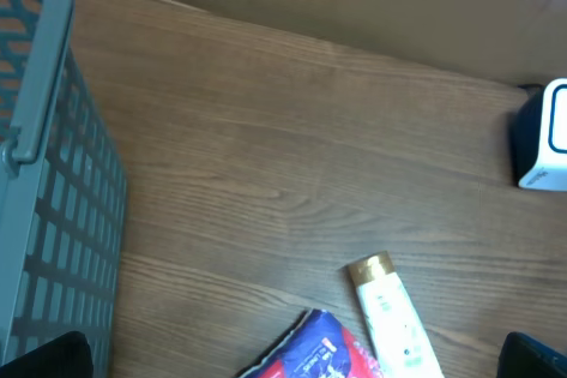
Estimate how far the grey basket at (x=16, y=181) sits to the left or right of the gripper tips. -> Left: 14.6 cm
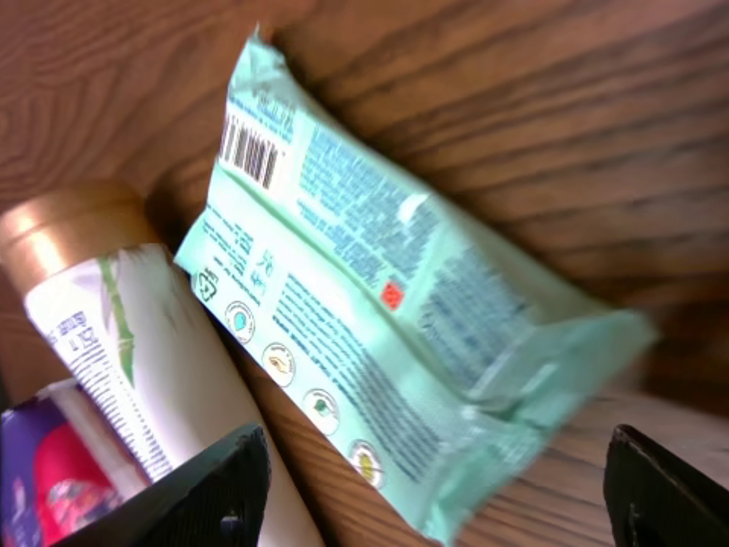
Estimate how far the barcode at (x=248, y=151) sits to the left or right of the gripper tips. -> Left: 5.0 cm
